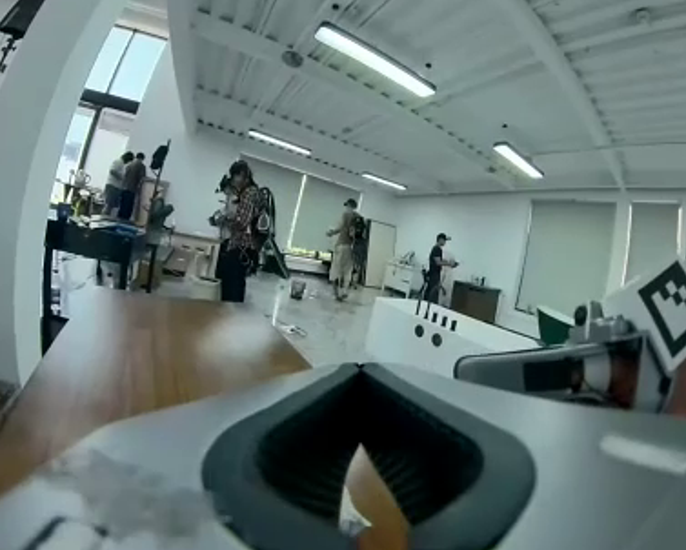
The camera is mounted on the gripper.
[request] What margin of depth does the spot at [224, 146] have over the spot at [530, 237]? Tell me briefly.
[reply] Roughly 0.87 meters.
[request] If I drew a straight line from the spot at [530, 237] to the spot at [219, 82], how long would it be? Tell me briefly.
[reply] Around 5.51 meters, point to point.
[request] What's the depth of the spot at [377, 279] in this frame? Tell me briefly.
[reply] Roughly 5.06 meters.
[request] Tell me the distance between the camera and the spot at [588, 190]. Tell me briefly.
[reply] About 3.25 meters.
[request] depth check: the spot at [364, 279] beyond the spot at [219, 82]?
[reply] Yes.
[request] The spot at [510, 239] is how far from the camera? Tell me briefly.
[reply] Close to 4.26 meters.
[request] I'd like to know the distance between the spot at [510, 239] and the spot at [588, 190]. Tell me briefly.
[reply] ~1.51 meters
